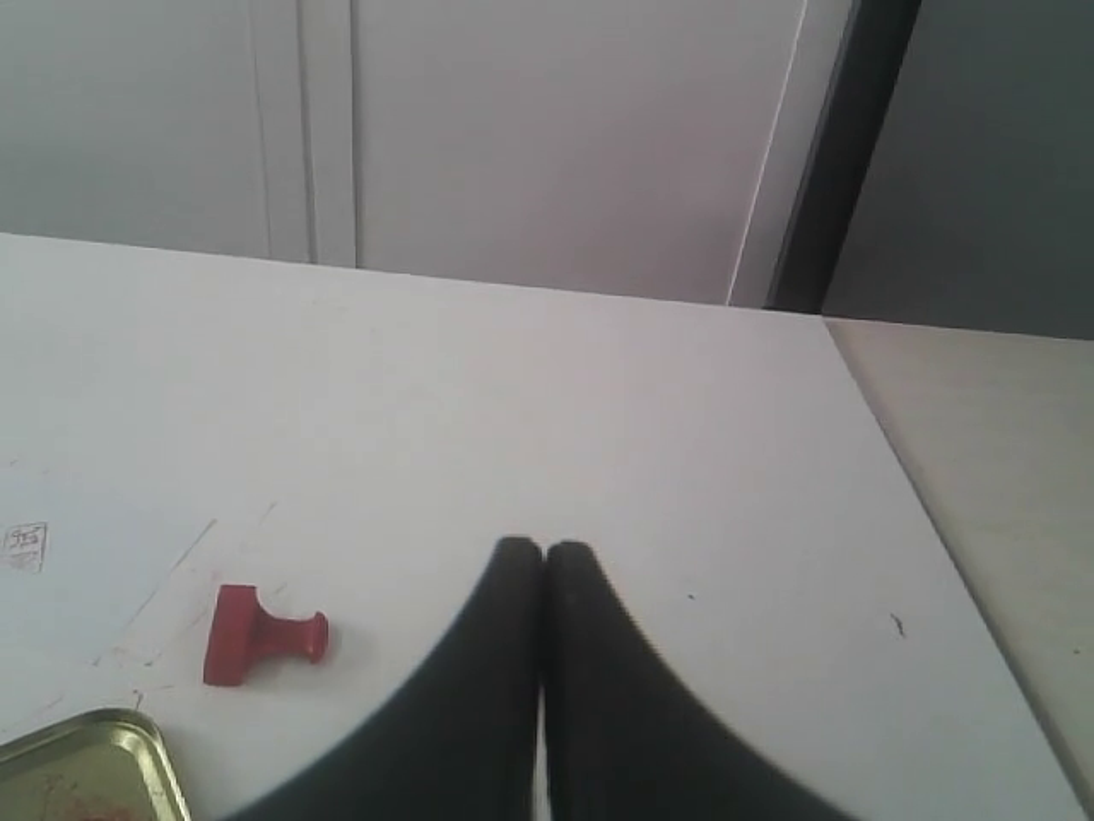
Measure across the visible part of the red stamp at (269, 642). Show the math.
True size ≈ 5.3 cm
Opposite edges: (211, 631), (325, 653)
Size in pixels = √((325 − 211)² + (653 − 631)²) = 116 px
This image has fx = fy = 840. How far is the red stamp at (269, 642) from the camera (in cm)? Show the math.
Depth = focal length × true size / size in pixels = 840 × 5.3 / 116 = 38.4 cm
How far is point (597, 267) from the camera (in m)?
0.966
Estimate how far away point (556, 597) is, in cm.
9.6
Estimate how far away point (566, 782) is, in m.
0.064
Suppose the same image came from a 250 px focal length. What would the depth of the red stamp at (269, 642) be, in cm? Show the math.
Depth = focal length × true size / size in pixels = 250 × 5.3 / 116 = 11.4 cm
